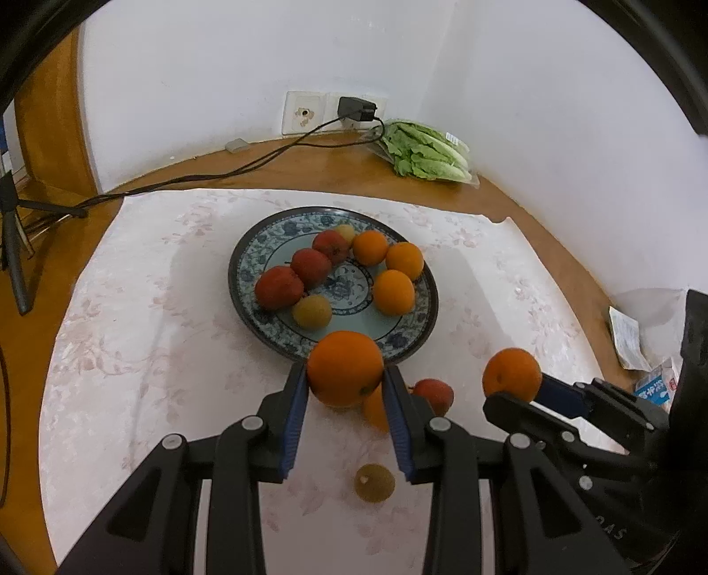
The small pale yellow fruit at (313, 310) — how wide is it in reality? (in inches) 1.0 in
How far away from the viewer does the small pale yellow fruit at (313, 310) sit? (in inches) 7.1 in
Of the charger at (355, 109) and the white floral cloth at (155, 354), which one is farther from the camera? The charger
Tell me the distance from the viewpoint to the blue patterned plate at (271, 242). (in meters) 0.235 m
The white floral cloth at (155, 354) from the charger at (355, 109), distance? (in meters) 0.497 m
